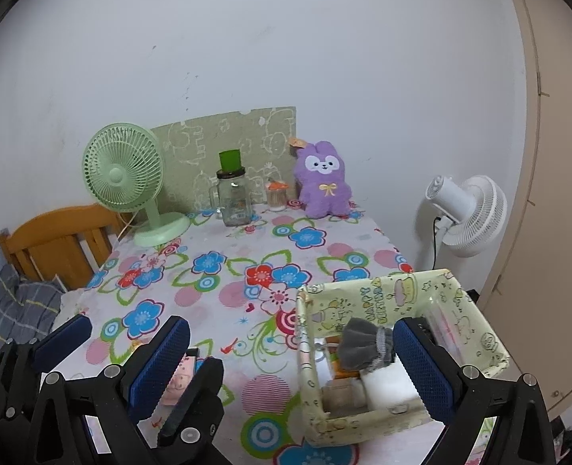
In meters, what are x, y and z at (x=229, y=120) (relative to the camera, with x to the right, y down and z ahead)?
(-0.157, -0.314, 0.624)

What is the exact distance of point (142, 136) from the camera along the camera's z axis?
0.43 metres

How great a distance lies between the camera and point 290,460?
0.538ft

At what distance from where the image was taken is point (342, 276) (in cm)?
41.5

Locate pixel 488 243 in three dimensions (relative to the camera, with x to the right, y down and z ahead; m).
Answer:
(0.587, 0.021, 0.534)

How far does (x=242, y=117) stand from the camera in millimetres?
624

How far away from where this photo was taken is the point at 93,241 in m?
0.69

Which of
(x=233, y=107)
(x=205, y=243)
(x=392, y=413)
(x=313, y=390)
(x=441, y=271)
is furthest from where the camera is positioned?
(x=233, y=107)

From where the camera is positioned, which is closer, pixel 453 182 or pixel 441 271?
pixel 441 271

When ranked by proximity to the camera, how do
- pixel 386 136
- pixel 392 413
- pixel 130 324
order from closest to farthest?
pixel 392 413 < pixel 130 324 < pixel 386 136

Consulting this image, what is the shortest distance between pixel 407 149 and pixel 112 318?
908mm

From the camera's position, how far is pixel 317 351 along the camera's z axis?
0.897 ft

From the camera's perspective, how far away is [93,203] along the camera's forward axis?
0.65 m

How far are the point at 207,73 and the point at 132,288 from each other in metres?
0.57

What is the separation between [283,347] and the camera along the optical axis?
0.30 m

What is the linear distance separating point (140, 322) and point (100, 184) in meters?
0.33

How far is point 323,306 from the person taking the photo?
266 millimetres

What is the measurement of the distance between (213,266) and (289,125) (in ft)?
1.44

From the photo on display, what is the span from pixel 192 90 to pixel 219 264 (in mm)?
484

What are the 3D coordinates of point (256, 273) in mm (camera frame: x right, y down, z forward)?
(-53, 75, 441)

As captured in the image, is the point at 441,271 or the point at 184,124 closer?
the point at 441,271

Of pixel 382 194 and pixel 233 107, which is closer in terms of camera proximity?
pixel 233 107

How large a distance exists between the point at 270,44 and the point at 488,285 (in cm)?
147.6
